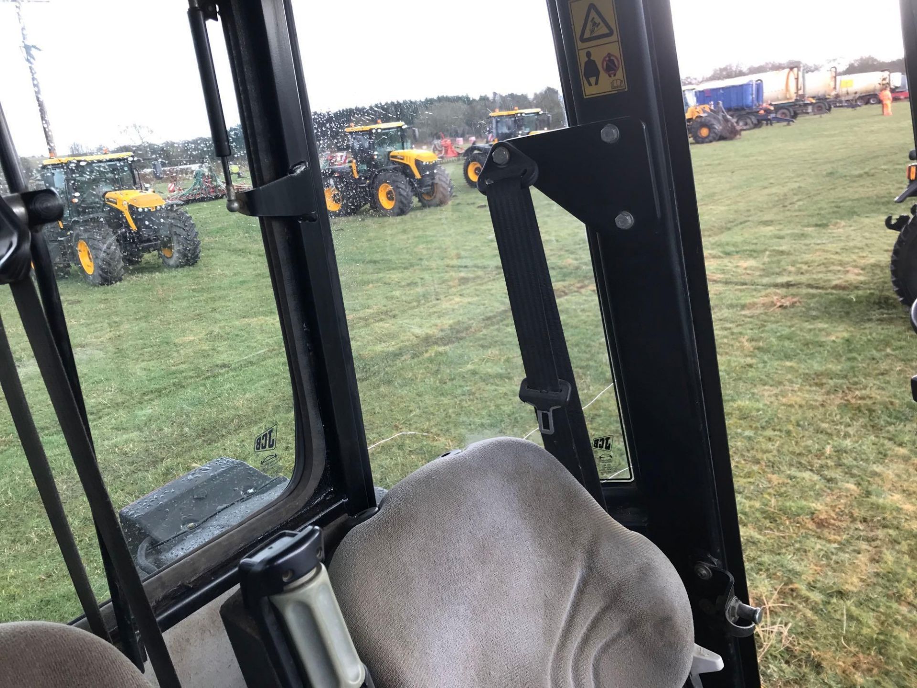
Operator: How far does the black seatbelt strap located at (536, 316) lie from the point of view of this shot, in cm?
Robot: 133 centimeters
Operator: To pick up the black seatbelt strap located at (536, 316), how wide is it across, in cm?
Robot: 5 centimeters
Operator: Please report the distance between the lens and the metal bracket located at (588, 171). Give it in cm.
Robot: 130 centimeters
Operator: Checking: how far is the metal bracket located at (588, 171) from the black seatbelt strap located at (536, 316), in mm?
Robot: 187 millimeters
